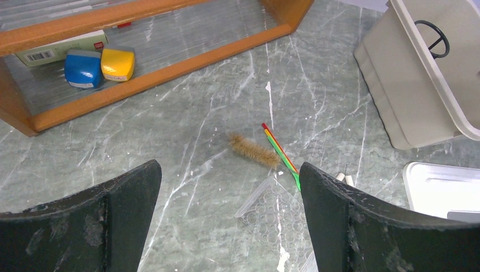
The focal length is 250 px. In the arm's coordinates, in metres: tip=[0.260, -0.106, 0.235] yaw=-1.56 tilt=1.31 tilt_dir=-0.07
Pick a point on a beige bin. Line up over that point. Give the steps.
Beige bin: at (424, 88)
Going straight down, the gripper lands at: (191, 210)
Error right in the image ≈ 0.345 m
Error up in the image ≈ 0.190 m
Image right, in the arm's axes = (cos(yaw), sin(yaw)) = (cos(-1.56), sin(-1.56)) = (0.011, -1.000)
Image up, in the arm's axes = (-sin(yaw), cos(yaw)) = (1.000, 0.011)
Move = error right × image right + error up × image up = 0.345 × (0.011, -1.000) + 0.190 × (1.000, 0.011) = (0.194, -0.343) m
New position = tip + move = (0.260, -0.106) + (0.194, -0.343) = (0.454, -0.449) m
Distance to move = √(0.194² + (-0.343)²) = 0.394 m
Already lined up (within 0.02 m)? 0.394 ≥ 0.02, so no
